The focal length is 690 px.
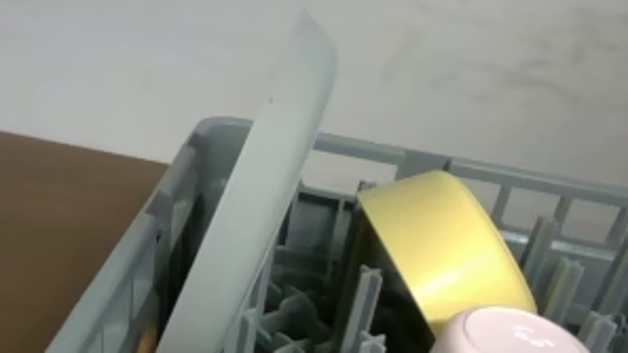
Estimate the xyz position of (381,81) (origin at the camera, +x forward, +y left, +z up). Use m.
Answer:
(0.602, -0.055, 0.079)

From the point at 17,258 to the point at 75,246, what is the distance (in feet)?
0.143

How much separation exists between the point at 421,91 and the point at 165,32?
22.4cm

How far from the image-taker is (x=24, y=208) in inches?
20.27

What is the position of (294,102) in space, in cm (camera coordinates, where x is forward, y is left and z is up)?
(25.2, 0.8, 2.6)

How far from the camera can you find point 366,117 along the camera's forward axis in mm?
614

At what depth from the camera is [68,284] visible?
0.434m

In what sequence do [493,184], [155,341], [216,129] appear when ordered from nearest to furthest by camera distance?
1. [155,341]
2. [216,129]
3. [493,184]

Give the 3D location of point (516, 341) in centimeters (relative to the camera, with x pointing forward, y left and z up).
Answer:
(26.4, -7.6, -6.3)

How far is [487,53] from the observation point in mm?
590

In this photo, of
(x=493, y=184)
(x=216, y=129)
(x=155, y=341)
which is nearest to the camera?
(x=155, y=341)

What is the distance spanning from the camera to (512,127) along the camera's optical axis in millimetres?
609

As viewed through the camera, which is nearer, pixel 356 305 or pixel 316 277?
pixel 356 305

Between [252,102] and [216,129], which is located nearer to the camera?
[216,129]

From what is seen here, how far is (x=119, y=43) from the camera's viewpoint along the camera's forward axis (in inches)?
23.79

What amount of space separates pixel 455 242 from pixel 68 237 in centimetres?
29.4

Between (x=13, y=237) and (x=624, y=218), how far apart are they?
47.0 cm

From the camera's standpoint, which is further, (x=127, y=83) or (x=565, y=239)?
(x=127, y=83)

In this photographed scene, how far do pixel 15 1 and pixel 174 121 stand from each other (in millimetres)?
173

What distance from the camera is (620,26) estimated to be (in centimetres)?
57.6

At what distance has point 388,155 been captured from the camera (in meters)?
0.495

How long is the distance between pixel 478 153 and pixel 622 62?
0.418 feet

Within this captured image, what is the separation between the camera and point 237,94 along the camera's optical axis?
2.015ft
